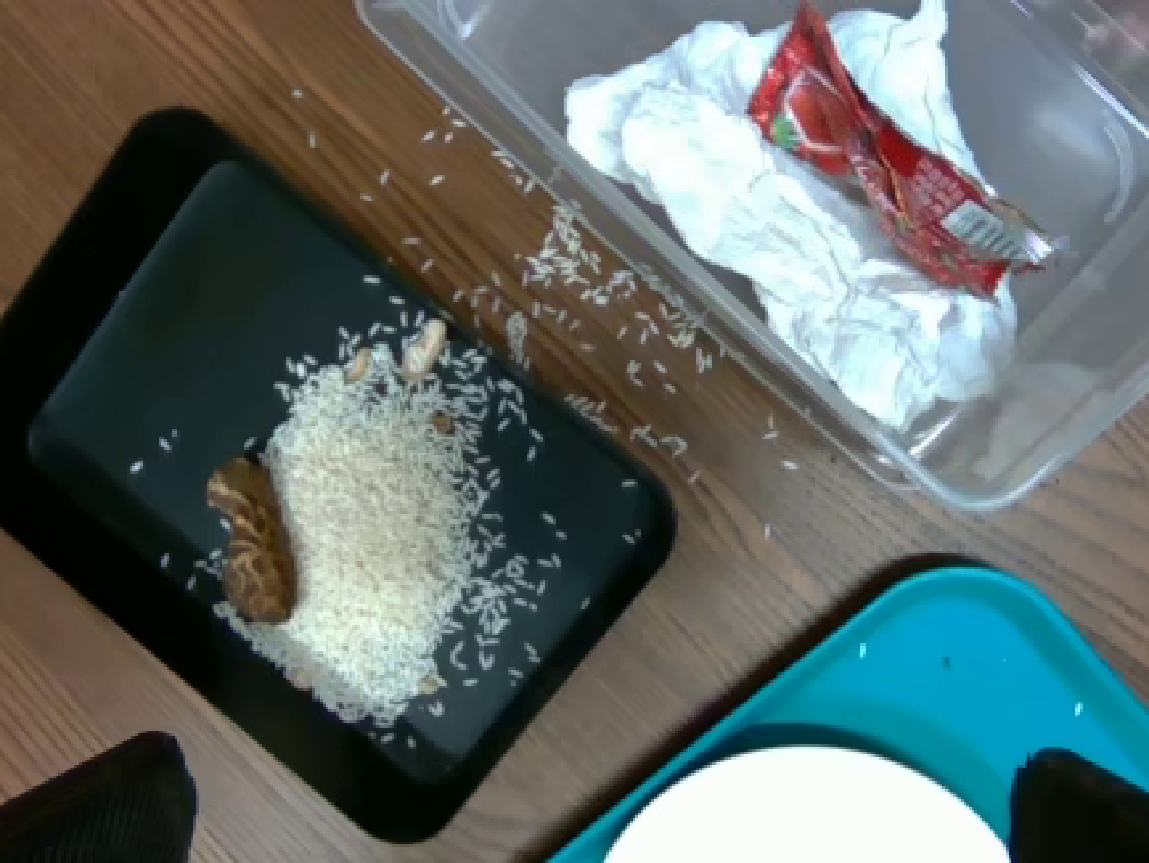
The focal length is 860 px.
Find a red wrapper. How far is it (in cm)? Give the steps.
Location: (965, 236)
Endpoints: (776, 58), (1000, 280)
Apparent size = sqrt((1000 - 776)^2 + (280 - 58)^2) = 315 px
Actual size: about 11.6 cm
Depth = focal length * actual size / apparent size = 860 * 11.6 / 315 = 31.7 cm
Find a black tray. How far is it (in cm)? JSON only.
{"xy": [194, 287], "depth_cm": 37.5}
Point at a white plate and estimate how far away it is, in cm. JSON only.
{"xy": [806, 848], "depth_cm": 36.1}
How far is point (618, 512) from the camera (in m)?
0.366
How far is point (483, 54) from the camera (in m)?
0.361
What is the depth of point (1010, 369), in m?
0.328
